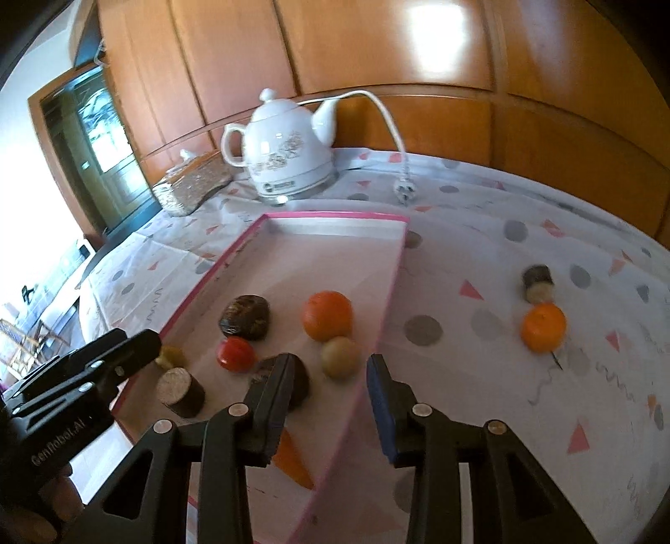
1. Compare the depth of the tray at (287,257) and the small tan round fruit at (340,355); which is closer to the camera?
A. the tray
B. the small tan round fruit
B. the small tan round fruit
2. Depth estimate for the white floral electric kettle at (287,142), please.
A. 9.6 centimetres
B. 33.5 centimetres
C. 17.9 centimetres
B. 33.5 centimetres
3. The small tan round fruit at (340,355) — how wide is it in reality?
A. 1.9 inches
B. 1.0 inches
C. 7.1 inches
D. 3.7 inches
B. 1.0 inches
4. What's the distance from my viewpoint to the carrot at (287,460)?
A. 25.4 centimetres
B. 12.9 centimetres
B. 12.9 centimetres
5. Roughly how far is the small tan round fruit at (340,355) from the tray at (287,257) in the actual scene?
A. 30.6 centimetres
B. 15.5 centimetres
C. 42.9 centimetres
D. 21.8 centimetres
B. 15.5 centimetres
